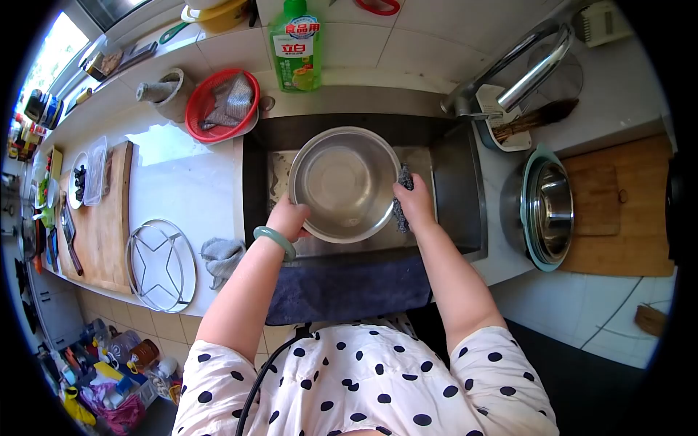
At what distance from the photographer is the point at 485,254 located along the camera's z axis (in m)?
0.48

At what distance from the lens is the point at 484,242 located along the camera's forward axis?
478 mm

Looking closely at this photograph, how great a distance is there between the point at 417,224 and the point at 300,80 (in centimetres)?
35.6

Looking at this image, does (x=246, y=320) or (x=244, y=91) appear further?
(x=244, y=91)

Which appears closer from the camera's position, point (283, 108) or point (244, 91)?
point (244, 91)

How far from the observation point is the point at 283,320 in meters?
0.41

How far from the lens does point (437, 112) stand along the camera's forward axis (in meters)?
0.50

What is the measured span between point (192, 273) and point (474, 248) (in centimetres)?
65.9

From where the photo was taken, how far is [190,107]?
360 millimetres

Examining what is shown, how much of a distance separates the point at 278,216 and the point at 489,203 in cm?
49.7

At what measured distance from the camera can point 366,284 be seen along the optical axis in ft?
1.38

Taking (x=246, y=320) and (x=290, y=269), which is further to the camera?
(x=290, y=269)

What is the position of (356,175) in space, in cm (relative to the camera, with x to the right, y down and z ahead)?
(3.0, -7.1, 47.1)

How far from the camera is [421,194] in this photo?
0.38 metres

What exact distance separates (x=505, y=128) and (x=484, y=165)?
4.67 inches

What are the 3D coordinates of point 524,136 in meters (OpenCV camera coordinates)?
(0.526, -0.212, 0.461)

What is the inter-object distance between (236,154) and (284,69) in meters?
0.20

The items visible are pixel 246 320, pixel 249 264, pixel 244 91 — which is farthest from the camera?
pixel 244 91

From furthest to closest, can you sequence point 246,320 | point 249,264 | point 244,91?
point 244,91, point 249,264, point 246,320

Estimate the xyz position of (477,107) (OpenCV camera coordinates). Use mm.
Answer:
(351, -266, 460)

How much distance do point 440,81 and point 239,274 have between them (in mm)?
631

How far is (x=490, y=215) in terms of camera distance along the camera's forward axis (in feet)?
1.58

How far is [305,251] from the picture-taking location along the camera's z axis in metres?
0.91
